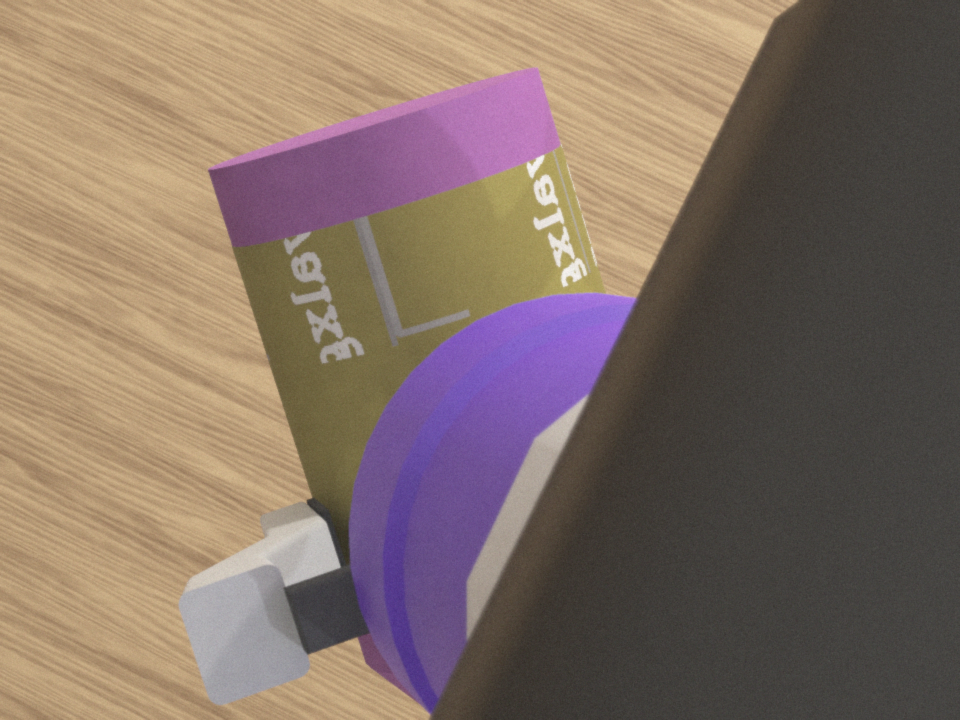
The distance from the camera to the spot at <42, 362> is 4.4 ft.
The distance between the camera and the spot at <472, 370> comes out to 1.3 ft.
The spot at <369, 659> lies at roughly 1.6 ft from the camera.
